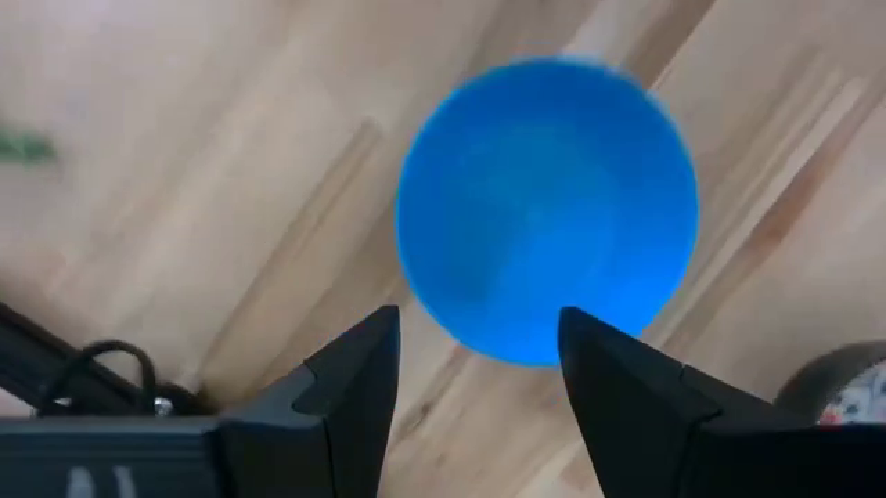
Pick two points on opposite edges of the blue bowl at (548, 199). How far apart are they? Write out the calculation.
Real span ≈ 12.1 cm
Edge pixels: (402, 262), (688, 157)
Span in pixels = sqrt((688 - 402)^2 + (262 - 157)^2) = 305 px
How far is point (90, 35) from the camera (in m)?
0.199
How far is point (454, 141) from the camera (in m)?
0.190
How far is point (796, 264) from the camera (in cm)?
23.9
